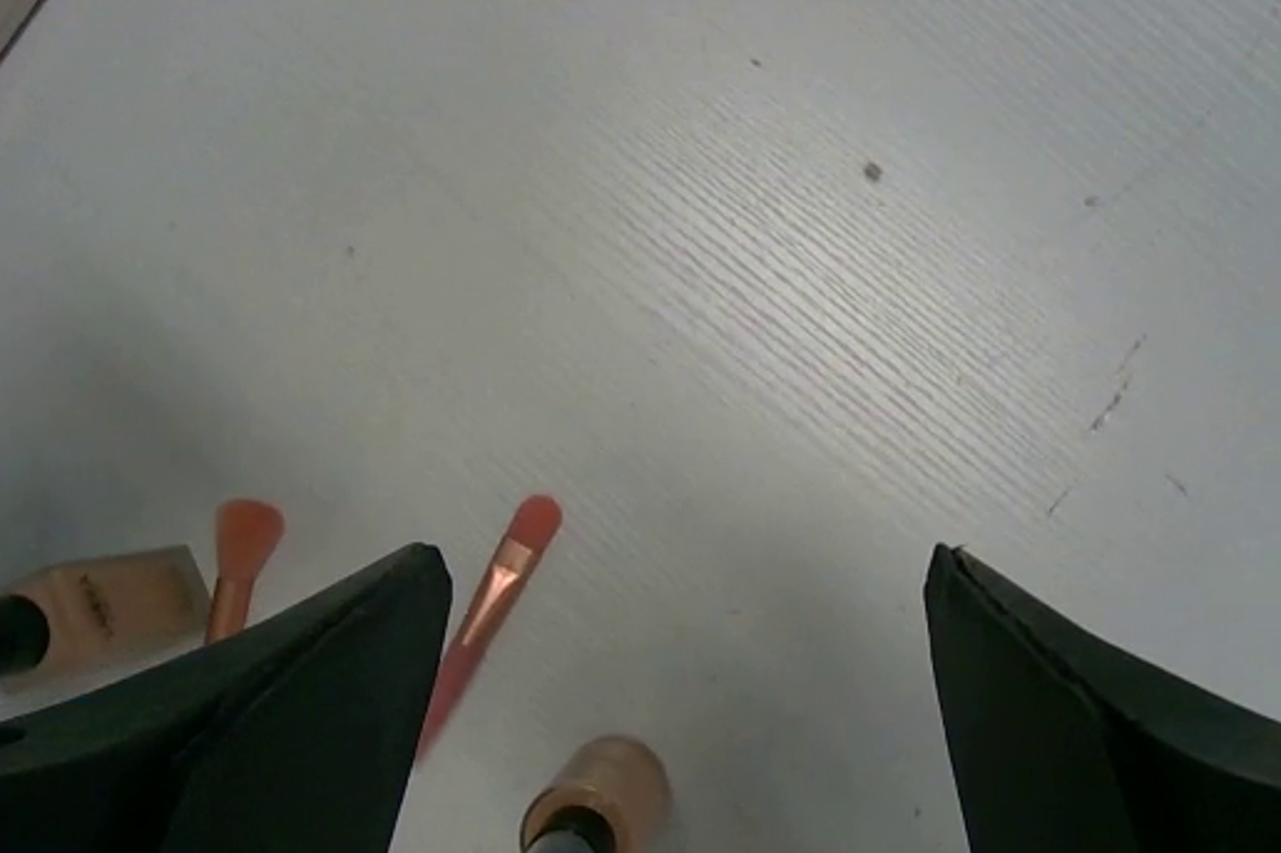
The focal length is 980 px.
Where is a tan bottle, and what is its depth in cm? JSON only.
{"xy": [110, 608], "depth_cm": 30.7}
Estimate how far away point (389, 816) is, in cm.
12.5
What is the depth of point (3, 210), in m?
0.363
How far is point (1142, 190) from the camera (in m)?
0.321
